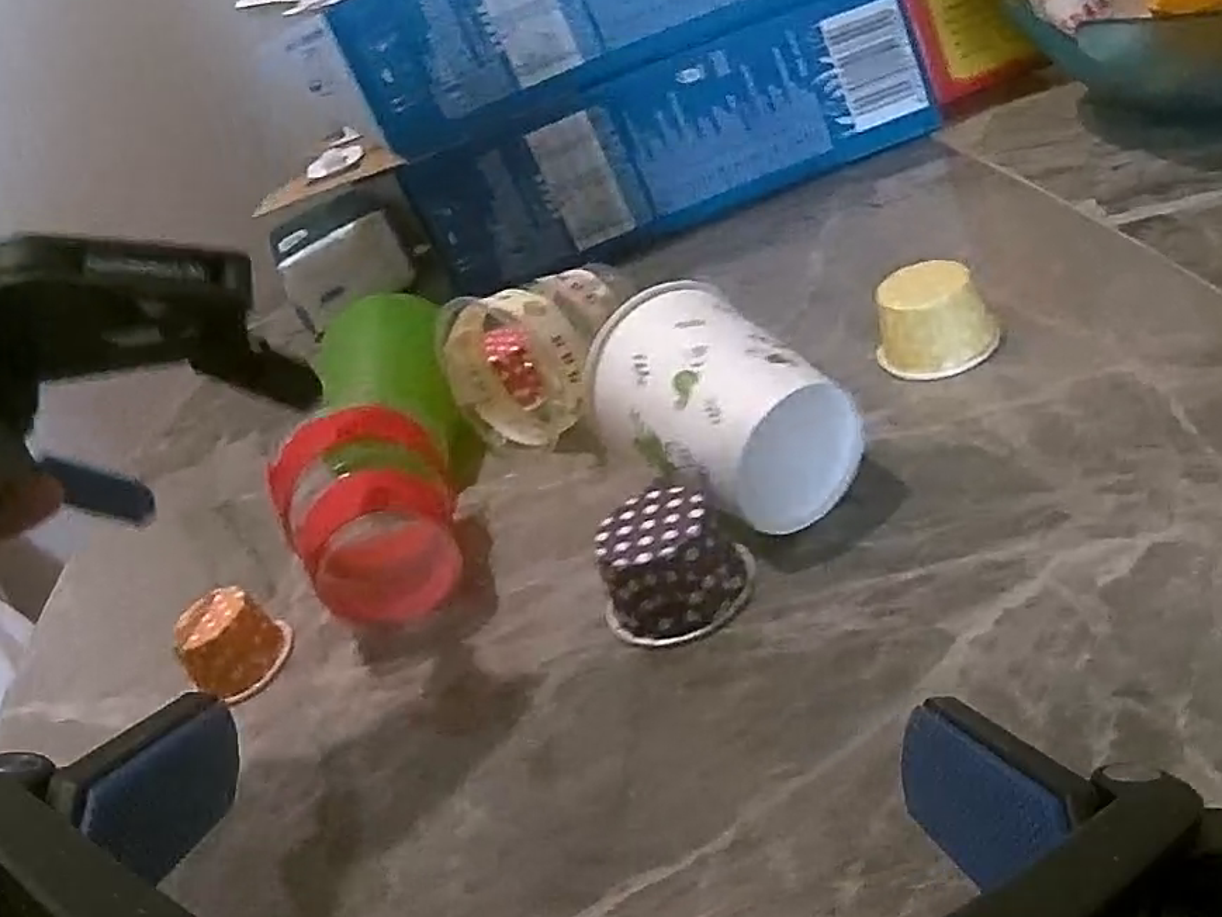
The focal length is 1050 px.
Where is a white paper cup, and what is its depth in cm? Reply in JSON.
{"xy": [698, 390], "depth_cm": 32.7}
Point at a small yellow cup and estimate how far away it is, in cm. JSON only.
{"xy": [940, 326], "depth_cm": 36.4}
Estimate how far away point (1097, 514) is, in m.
0.281
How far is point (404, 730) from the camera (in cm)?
33.7
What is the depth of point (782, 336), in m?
0.445
